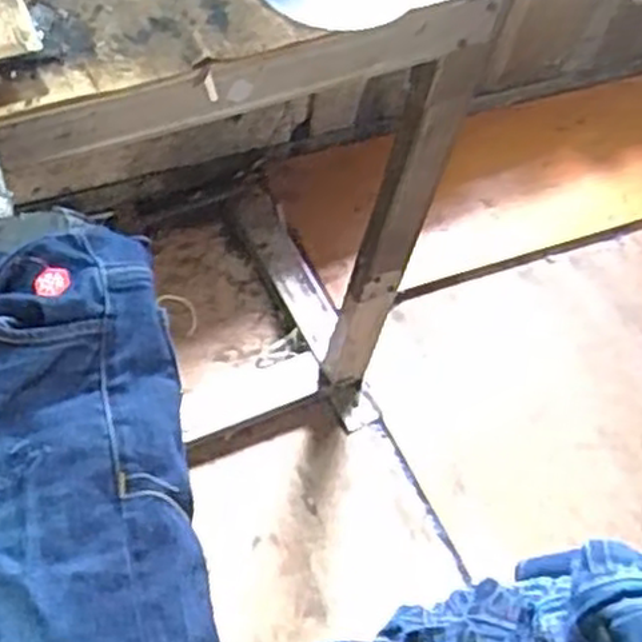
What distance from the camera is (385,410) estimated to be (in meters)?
1.576

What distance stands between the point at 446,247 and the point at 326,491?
508mm

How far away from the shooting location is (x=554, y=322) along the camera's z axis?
1740 millimetres

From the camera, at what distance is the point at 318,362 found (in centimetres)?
155.2

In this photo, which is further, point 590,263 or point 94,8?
point 590,263

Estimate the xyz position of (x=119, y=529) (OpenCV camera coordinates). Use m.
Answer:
(-0.112, 0.113, 0.505)

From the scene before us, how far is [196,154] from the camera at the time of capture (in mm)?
1676

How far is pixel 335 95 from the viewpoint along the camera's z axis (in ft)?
5.430

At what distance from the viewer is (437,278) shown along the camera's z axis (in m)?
1.720

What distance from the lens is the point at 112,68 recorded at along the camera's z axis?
768 mm

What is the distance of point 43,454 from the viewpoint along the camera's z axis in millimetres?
510

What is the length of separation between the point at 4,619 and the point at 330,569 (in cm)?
100.6

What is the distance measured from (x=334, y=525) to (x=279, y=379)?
0.806 feet

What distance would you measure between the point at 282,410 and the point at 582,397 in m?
0.526

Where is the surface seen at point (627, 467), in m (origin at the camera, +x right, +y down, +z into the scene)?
(0.488, 0.231, 1.606)

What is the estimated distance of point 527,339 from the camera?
5.643 feet

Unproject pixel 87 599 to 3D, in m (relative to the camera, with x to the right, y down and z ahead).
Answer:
(-0.124, 0.146, 0.485)

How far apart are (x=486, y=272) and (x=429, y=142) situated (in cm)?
68.8

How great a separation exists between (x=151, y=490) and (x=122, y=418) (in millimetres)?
46

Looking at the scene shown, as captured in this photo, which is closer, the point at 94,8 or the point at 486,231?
the point at 94,8

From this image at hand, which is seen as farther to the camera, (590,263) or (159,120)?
(590,263)
